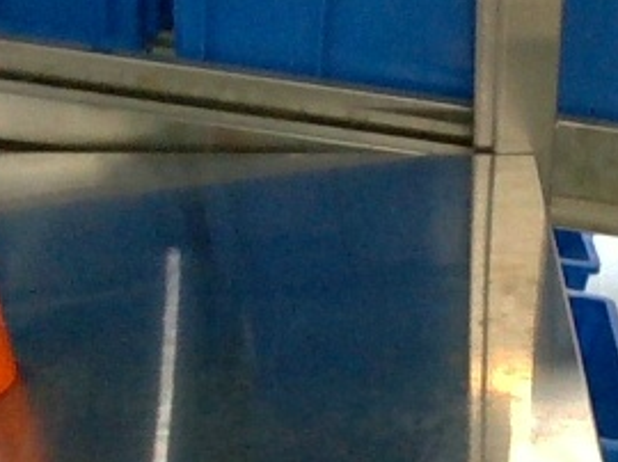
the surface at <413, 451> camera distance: 0.419 m
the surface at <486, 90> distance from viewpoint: 0.716 m
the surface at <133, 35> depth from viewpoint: 0.885 m
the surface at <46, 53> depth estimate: 0.812 m
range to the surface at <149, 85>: 0.807 m
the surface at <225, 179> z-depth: 0.721 m
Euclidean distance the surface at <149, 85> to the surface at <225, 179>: 0.137 m
